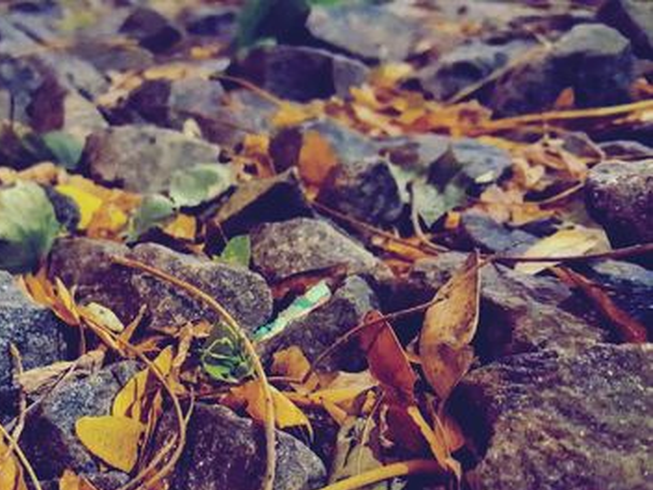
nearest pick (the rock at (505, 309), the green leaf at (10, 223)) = rock
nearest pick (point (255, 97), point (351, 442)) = point (351, 442)
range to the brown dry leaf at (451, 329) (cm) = 36.2
